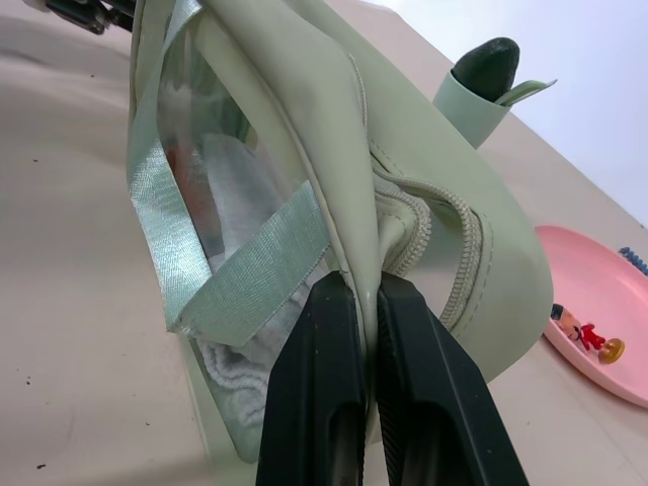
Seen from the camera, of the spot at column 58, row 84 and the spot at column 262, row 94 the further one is the spot at column 58, row 84.
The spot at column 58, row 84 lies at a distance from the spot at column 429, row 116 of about three hundred forty-three millimetres.
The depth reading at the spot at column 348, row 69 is one hundred seventeen millimetres.
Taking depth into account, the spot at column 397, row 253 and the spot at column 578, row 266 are four hundred nine millimetres apart.
